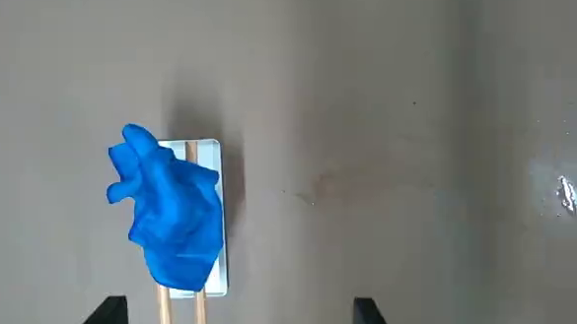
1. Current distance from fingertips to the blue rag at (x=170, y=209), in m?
0.258
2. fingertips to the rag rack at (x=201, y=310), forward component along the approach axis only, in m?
0.370
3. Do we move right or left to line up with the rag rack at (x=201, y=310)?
left
